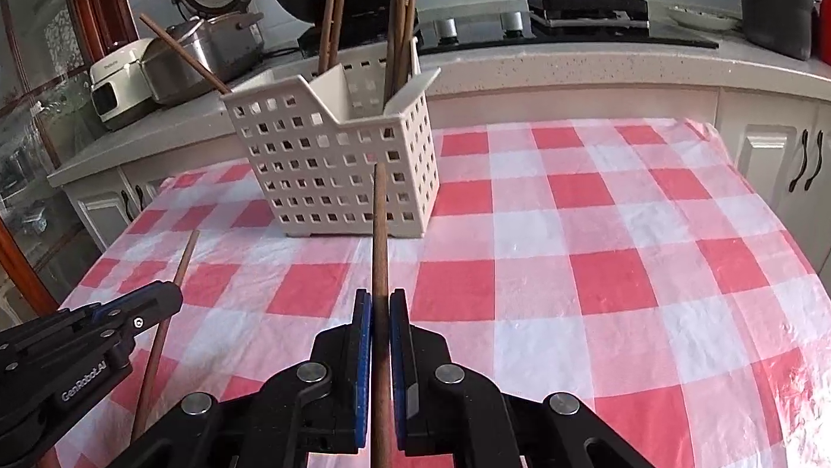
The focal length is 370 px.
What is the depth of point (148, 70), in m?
0.711
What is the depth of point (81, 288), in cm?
36.2
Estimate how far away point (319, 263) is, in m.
0.301
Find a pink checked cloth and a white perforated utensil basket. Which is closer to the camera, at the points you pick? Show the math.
Pink checked cloth: pixel (609, 263), depth ≈ 22.1 cm
White perforated utensil basket: pixel (316, 140), depth ≈ 26.7 cm
Compare the depths: 22.1 < 26.7
Closer: pink checked cloth
